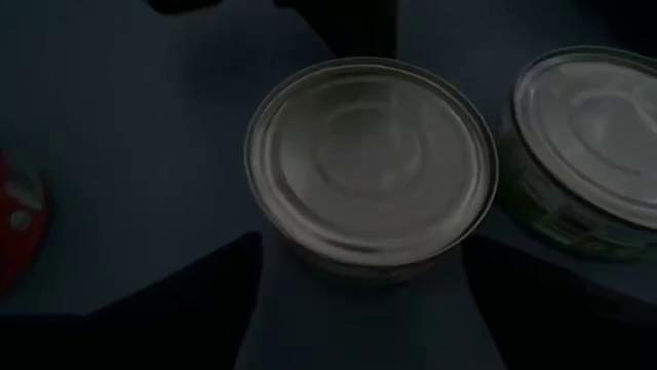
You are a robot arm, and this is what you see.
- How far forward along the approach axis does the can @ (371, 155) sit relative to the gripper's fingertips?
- 0.011 m ahead.
